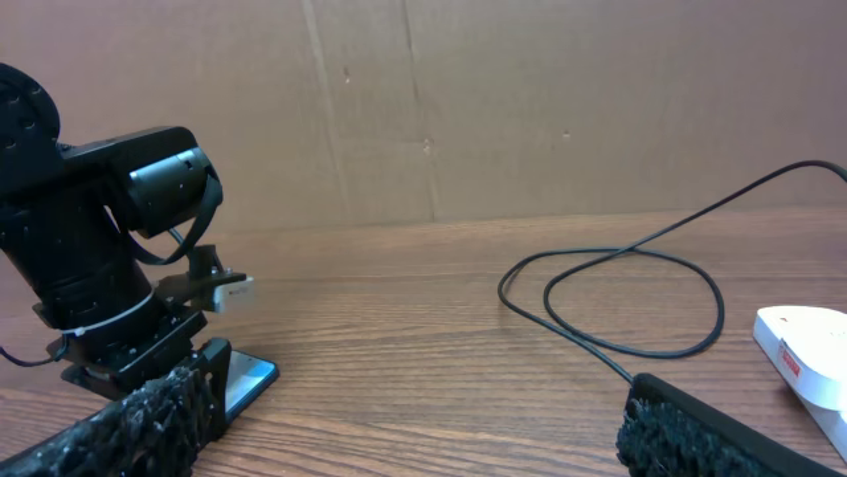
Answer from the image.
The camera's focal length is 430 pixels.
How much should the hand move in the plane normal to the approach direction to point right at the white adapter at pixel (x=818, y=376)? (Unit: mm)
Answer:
right: 230 millimetres / down: 105 millimetres
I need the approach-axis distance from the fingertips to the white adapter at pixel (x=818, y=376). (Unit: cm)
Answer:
about 12.1 centimetres
